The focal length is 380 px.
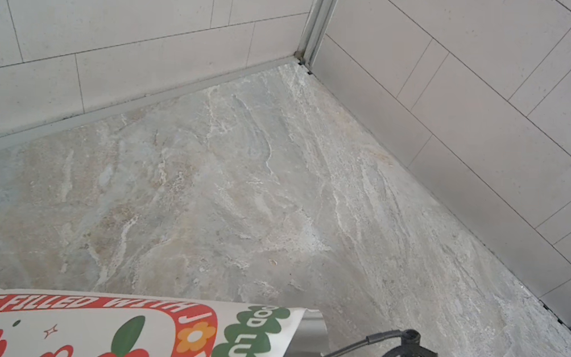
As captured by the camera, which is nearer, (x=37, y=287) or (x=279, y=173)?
(x=37, y=287)

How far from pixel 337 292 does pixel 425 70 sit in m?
0.43

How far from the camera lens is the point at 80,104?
0.57 metres

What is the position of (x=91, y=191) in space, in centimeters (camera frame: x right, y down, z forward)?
(-24.0, 1.8, 48.7)

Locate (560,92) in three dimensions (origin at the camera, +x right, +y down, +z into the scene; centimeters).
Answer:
(40.7, -11.5, 56.0)

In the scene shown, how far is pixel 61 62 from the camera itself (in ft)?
1.71

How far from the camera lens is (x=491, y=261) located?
2.062 ft

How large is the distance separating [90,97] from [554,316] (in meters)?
0.81

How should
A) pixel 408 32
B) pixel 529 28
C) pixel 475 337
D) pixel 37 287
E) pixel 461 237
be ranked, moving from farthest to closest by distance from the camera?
pixel 408 32 > pixel 461 237 > pixel 529 28 > pixel 475 337 > pixel 37 287

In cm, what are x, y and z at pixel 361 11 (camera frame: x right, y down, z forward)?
(14.7, -29.4, 76.0)

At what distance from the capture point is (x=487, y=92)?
2.082 feet

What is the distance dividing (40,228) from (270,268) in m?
0.27

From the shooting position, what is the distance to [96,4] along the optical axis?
1.665 feet

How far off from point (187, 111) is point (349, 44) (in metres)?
0.37

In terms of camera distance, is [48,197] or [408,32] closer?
[48,197]

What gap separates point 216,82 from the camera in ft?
2.29

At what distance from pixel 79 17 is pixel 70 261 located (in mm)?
278

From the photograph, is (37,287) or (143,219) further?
(143,219)

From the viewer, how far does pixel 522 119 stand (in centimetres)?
60.9

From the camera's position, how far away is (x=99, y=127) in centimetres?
55.5

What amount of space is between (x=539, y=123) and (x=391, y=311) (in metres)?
0.37

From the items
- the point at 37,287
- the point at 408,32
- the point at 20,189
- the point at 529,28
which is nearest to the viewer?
the point at 37,287

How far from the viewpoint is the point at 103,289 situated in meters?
0.42
